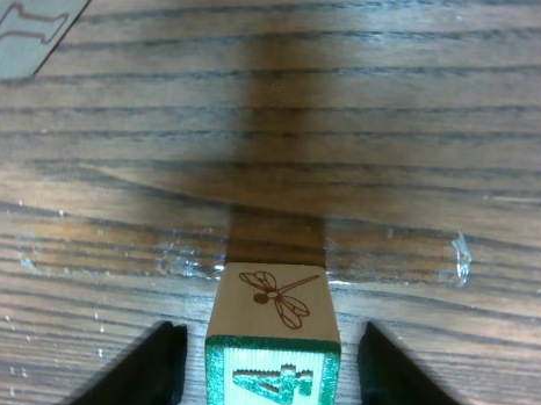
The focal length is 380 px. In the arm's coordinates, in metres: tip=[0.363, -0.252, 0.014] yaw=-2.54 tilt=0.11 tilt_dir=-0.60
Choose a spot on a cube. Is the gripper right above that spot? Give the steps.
Cube: at (272, 335)
Spot straight below the gripper: (255, 343)
Offset right in the image ≈ 0.005 m
Offset up in the image ≈ 0.010 m
Image right, in the arm's axes = (cos(yaw), sin(yaw)) = (cos(-2.54), sin(-2.54)) = (-0.824, -0.566)
Image up, in the arm's axes = (-sin(yaw), cos(yaw)) = (0.566, -0.824)
Move = offset right * image right + offset up * image up = 0.005 * (-0.824, -0.566) + 0.010 * (0.566, -0.824) = (0.002, -0.011) m
New position = tip + move = (0.363, -0.252) + (0.002, -0.011) = (0.365, -0.263) m
Length of the move = sqrt(0.002^2 + (-0.011)^2) = 0.011 m
Lined up (within 0.02 m)? 0.011 < 0.02, so yes
